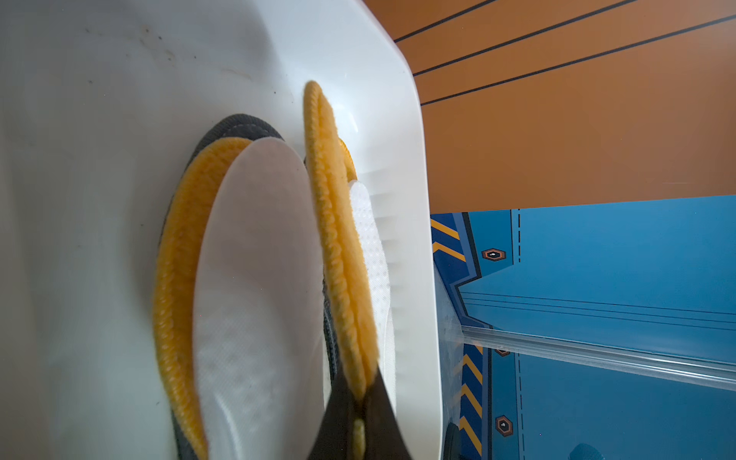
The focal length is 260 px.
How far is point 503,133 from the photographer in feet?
1.044

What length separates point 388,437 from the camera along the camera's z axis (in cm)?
6.2

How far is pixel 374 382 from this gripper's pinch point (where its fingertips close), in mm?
18

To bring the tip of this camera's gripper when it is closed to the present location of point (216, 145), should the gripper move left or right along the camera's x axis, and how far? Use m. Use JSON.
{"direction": "left", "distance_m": 0.064}

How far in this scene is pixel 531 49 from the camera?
0.246 meters

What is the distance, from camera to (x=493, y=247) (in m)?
0.505

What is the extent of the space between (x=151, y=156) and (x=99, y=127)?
1.8cm

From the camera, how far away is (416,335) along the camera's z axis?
10.33 inches

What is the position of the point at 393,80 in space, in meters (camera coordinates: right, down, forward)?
(0.027, -0.111, 0.210)

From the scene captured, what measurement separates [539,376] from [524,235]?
542 millimetres

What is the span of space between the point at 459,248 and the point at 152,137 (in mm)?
528

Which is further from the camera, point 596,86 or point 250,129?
point 596,86

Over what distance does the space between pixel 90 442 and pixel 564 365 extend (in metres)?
0.986

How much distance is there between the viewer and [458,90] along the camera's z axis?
0.964ft

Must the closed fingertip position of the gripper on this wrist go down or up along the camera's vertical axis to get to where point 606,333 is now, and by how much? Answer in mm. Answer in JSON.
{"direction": "down", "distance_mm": 202}

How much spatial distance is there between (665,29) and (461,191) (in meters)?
0.241

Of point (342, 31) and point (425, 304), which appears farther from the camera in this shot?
point (425, 304)

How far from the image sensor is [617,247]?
41.5 centimetres

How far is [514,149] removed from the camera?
13.05 inches

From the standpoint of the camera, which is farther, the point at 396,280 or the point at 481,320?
the point at 481,320

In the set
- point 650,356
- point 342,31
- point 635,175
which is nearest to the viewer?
point 342,31

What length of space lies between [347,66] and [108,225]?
0.538 feet

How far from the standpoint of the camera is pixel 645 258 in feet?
1.364

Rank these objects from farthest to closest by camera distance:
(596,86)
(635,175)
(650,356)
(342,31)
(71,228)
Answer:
(650,356)
(635,175)
(596,86)
(342,31)
(71,228)

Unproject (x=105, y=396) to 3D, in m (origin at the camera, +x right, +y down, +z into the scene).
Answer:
(-0.097, 0.061, 0.099)

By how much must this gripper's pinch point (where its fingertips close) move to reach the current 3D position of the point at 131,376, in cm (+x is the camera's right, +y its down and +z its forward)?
(-9.4, 0.7, 1.0)

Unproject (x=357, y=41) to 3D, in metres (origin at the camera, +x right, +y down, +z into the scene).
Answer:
(-0.002, -0.109, 0.162)
